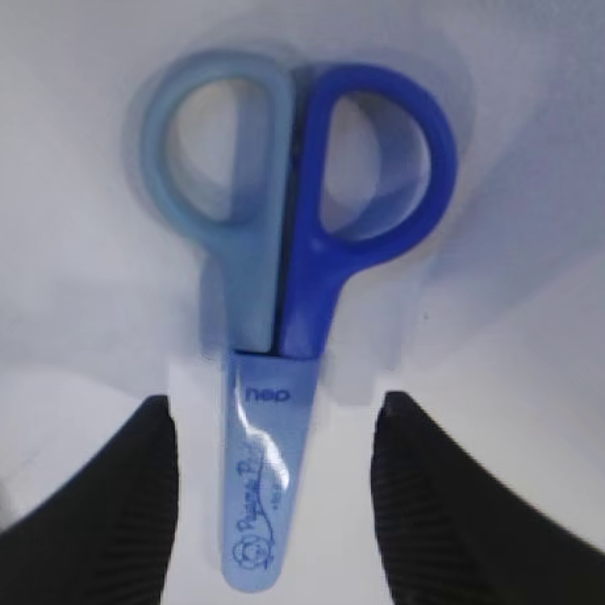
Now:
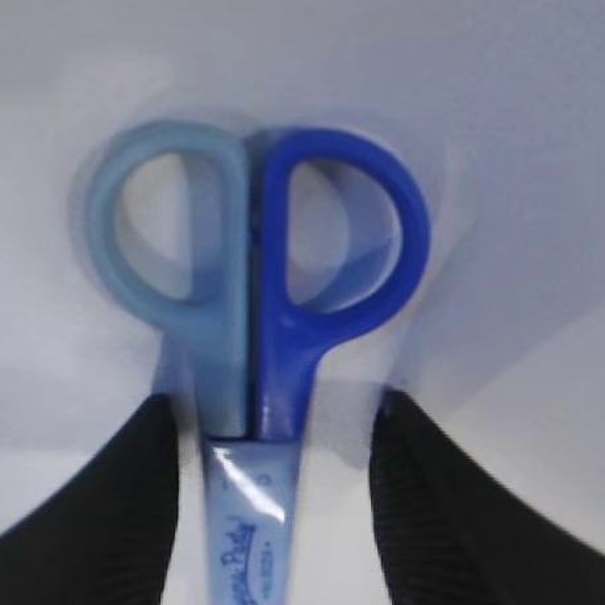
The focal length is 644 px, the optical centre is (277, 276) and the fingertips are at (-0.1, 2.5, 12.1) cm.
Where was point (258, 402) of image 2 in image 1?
[284, 319]
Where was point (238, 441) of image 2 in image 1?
[263, 356]
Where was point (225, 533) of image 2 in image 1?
[243, 444]
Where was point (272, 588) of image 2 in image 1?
[281, 502]
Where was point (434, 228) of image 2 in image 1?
[461, 167]
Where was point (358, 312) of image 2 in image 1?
[384, 240]
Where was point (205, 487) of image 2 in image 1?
[228, 402]
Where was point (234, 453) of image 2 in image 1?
[258, 367]
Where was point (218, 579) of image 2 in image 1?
[232, 485]
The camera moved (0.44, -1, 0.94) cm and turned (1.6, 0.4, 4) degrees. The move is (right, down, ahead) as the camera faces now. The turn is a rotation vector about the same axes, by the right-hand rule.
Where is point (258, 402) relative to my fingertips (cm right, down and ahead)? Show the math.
In image 1: (284, 319)
Lens distortion: small
Corrected for the turn = (284, 319) rotated by (-1.6, -0.4, -4) degrees = (283, 337)
Disparity in y = 337 - 402 = -65 px
Pixels from centre = 337 - 276 = 61 px
Depth = (focal length * move down - pixels from centre * move ahead) / disparity = (644 * (-1) - 61 * 0.94) / (-65) = (-644 - 57.34) / (-65) = -701.34 / (-65) = 10.8 cm
Right of the camera = (x - centre x) * depth / focal length = (258 - 277) * 10.8 / 644 = -0.3 cm
Down from the camera = (y - centre y) * depth / focal length = (402 - 276) * 10.8 / 644 = 2.1 cm
From the fingertips = (right, down, depth) - fingertips = (-0.3, 2.1, 10.8) - (-0.1, 2.5, 12.1) = (-0.2, -0.4, -1.3) cm
Is that point where the fingertips would close? yes
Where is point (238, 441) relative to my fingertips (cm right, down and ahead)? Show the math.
In image 1: (263, 356)
Lens distortion: small
Corrected for the turn = (263, 356) rotated by (-1.6, -0.4, -4) degrees = (265, 375)
Disparity in y = 375 - 441 = -66 px
Pixels from centre = 375 - 276 = 99 px
Depth = (focal length * move down - pixels from centre * move ahead) / disparity = (644 * (-1) - 99 * 0.94) / (-66) = (-644 - 93.06) / (-66) = -737.06 / (-66) = 11.2 cm
Right of the camera = (x - centre x) * depth / focal length = (238 - 277) * 11.2 / 644 = -0.7 cm
Down from the camera = (y - centre y) * depth / focal length = (441 - 276) * 11.2 / 644 = 2.9 cm
From the fingertips = (right, down, depth) - fingertips = (-0.7, 2.9, 11.2) - (-0.1, 2.5, 12.1) = (-0.6, 0.4, -0.9) cm
Is that point where the fingertips would close? yes
